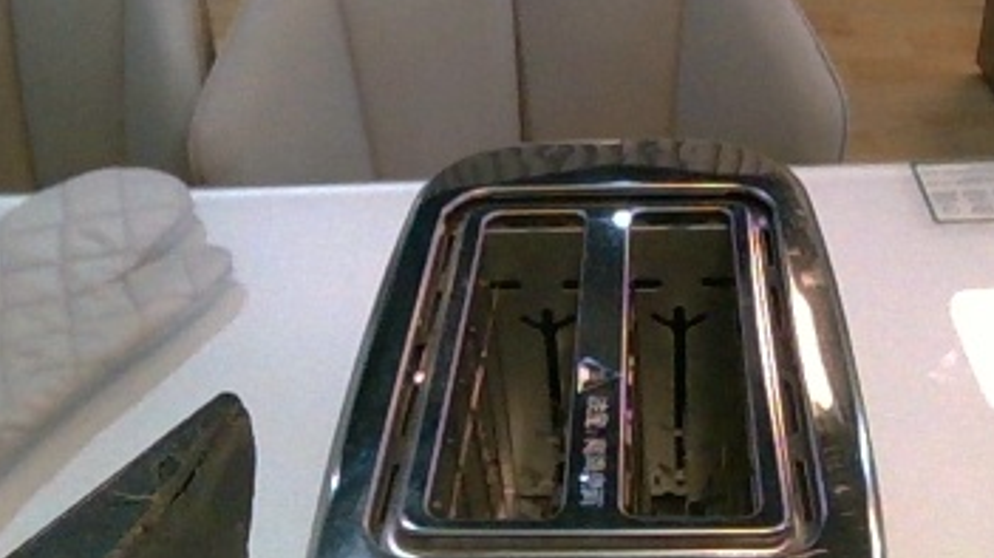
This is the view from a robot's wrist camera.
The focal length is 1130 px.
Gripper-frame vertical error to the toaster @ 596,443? down: 0.154 m
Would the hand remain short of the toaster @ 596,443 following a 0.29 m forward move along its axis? no
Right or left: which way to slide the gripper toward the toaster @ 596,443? left
